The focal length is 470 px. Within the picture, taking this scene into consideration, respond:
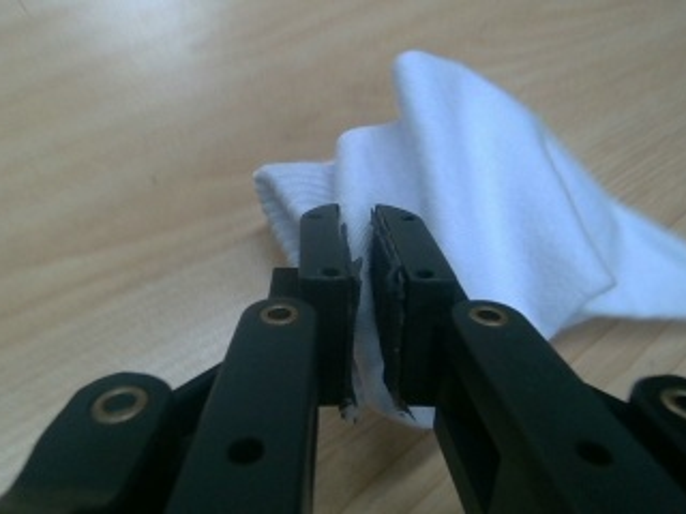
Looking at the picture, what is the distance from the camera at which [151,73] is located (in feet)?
0.56

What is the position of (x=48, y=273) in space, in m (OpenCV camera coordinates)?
(-0.088, 0.005, 0.135)

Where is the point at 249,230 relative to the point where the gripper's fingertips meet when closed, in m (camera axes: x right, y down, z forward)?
(-0.031, -0.004, 0.041)

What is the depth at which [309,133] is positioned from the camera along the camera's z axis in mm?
166

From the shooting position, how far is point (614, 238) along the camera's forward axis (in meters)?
0.15

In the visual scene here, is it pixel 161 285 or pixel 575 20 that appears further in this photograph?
pixel 575 20

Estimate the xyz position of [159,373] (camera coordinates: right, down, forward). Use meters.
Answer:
(-0.051, 0.032, 0.127)

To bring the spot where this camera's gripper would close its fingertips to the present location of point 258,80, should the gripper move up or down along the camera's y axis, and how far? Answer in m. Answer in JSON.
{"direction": "up", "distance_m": 0.062}

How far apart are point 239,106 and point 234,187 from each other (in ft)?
0.12

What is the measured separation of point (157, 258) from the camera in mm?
141

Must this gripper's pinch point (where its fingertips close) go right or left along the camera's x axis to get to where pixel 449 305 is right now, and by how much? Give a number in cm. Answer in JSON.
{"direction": "right", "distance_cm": 1.8}

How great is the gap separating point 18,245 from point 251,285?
0.07 metres

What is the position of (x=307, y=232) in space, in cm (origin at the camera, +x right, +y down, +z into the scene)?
(-0.8, -0.5, 10.0)

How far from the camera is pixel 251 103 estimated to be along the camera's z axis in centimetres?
16.9

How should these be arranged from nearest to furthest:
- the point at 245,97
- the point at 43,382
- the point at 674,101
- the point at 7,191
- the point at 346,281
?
1. the point at 346,281
2. the point at 43,382
3. the point at 7,191
4. the point at 245,97
5. the point at 674,101

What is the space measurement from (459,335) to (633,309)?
101mm

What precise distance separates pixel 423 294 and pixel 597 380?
90 millimetres

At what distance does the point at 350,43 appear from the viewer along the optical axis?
0.613 feet

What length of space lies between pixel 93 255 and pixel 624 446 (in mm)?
140

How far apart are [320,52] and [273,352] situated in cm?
15.0

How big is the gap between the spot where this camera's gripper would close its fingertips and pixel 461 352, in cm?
4.5

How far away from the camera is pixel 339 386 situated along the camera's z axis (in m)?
0.09

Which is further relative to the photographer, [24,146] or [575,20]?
[575,20]

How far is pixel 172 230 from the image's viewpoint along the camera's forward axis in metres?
0.14

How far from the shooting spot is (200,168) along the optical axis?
15.6cm

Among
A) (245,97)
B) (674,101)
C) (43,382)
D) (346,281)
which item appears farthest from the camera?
(674,101)
